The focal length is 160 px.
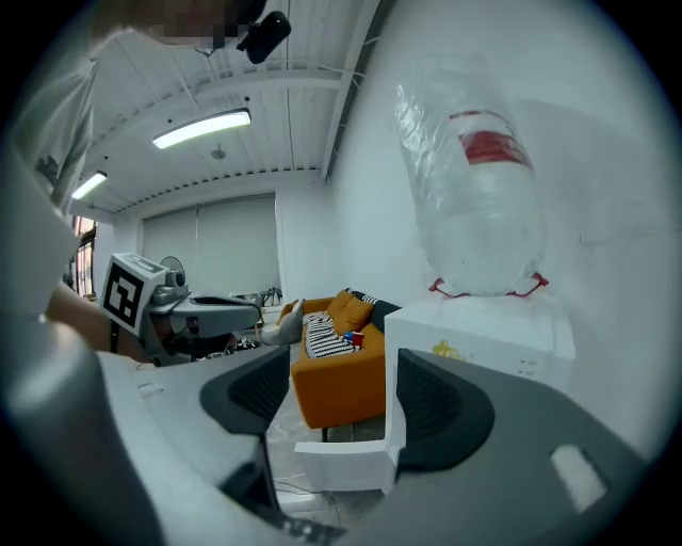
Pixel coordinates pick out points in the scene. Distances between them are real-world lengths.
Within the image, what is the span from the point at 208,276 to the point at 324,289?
226.1cm

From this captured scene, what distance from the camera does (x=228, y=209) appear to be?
2613 millimetres

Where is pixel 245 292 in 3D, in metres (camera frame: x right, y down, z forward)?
(-1.786, 0.418, 2.681)

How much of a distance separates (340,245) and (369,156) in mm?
1355

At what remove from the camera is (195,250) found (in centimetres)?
247.0

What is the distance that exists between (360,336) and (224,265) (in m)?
2.888

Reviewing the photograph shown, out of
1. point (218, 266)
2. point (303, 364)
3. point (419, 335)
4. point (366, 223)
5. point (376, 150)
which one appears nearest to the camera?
point (419, 335)

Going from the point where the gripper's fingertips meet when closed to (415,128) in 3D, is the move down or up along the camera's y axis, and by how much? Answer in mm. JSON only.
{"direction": "up", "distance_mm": 322}

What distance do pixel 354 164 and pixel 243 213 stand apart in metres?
2.338

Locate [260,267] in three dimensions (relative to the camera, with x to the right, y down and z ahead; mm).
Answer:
(-1496, -54, 2739)

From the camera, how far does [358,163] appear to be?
1360mm

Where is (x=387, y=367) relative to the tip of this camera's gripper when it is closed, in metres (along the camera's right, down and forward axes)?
(0.097, 0.141, 0.179)

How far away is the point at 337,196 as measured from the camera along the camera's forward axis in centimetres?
227.6

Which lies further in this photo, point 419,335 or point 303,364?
point 303,364

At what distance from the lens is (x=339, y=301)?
1824mm

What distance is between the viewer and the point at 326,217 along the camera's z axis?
271.9 centimetres

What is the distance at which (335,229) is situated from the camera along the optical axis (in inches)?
101.89

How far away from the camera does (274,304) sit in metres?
2.610

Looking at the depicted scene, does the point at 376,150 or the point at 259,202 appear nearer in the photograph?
the point at 376,150

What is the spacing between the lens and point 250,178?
2.435 meters

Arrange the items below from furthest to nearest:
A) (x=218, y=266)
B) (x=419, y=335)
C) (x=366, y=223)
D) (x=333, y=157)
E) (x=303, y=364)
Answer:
(x=218, y=266), (x=333, y=157), (x=366, y=223), (x=303, y=364), (x=419, y=335)

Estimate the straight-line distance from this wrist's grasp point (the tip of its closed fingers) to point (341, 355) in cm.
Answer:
63.9

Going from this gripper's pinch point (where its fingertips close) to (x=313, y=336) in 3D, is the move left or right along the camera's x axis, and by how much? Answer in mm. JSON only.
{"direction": "left", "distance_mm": 228}

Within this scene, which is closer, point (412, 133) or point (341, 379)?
point (412, 133)

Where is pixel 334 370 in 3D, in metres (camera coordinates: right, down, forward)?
(-0.035, 0.413, 0.595)

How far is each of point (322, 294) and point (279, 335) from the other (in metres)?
1.017

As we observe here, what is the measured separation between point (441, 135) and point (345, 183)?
5.944ft
